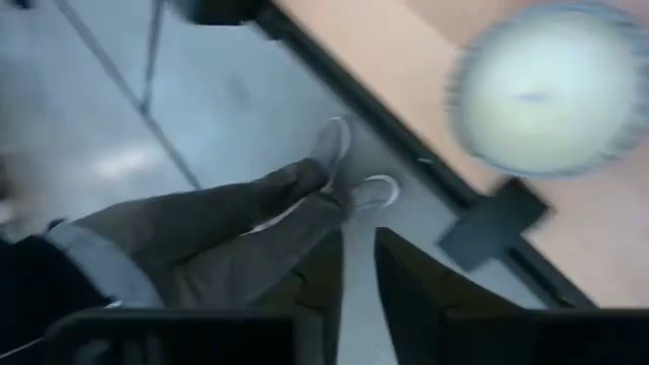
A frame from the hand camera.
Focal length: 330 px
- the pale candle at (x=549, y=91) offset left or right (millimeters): right: 66
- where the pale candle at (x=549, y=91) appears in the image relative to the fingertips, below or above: above
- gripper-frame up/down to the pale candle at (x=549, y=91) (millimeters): up: 46
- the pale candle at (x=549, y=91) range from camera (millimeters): 112
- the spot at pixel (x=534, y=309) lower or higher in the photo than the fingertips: lower
